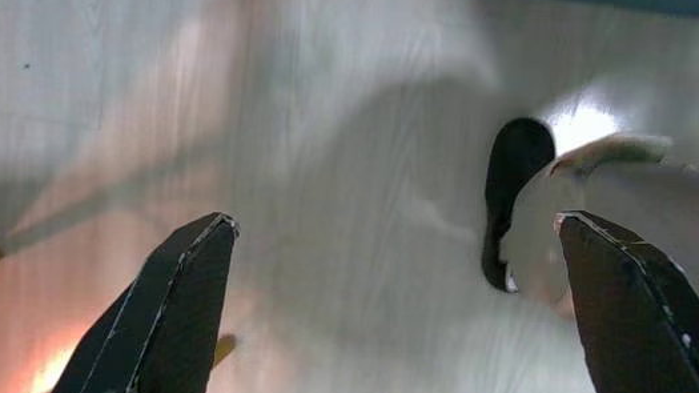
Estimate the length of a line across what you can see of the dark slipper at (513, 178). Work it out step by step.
Physical span: about 18.0 cm
Endpoints: (482, 269), (534, 121)
Apparent span = sqrt((534 - 482)^2 + (269 - 121)^2) = 157 px
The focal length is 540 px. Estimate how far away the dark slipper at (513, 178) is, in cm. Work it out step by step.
Distance = focal length * physical span / apparent span = 540 * 18.0 / 157 = 61.9 cm
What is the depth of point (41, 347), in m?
0.766
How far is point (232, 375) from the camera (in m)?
0.725
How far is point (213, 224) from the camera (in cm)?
10.1
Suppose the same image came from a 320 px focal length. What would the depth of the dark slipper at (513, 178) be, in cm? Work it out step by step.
Distance = focal length * physical span / apparent span = 320 * 18.0 / 157 = 36.7 cm
